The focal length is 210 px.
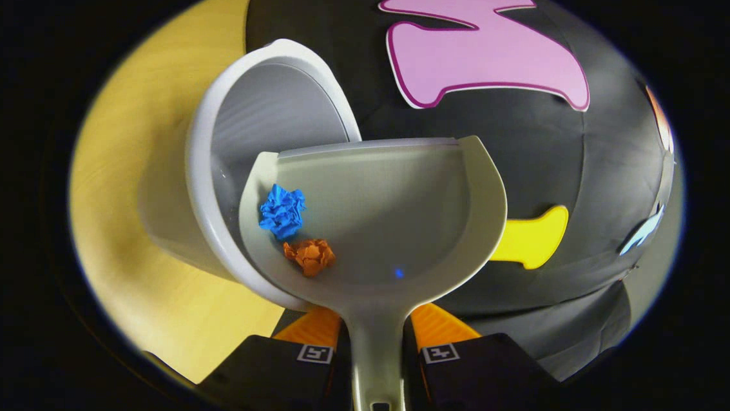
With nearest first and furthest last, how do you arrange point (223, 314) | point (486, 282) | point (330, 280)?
point (330, 280)
point (223, 314)
point (486, 282)

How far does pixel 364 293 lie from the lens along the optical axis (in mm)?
132

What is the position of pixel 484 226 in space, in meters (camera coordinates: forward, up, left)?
(0.127, -0.017, -0.084)

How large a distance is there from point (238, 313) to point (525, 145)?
542 millimetres

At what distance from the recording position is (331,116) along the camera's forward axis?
0.186 metres

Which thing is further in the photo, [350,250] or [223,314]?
[223,314]

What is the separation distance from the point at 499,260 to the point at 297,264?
1.192 feet

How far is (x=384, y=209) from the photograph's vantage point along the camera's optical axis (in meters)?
0.164

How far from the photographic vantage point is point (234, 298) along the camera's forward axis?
0.261 metres

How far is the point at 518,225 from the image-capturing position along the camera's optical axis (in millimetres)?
273

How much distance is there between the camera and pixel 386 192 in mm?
168

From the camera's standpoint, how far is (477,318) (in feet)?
1.333

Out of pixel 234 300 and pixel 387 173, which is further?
pixel 234 300

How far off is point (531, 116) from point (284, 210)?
1.063 ft

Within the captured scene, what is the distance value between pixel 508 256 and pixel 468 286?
12.2cm

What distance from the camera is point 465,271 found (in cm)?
11.1

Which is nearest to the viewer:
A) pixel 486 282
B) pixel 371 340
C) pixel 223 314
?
pixel 371 340

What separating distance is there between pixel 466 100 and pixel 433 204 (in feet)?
0.573

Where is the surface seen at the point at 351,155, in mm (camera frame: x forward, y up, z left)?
(175, 49, 12)

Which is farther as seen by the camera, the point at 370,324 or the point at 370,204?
the point at 370,204

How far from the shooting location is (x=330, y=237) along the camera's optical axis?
162 mm

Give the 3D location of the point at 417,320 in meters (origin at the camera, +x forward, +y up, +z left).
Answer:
(0.099, -0.076, -0.029)

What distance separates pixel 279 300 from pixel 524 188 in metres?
0.342
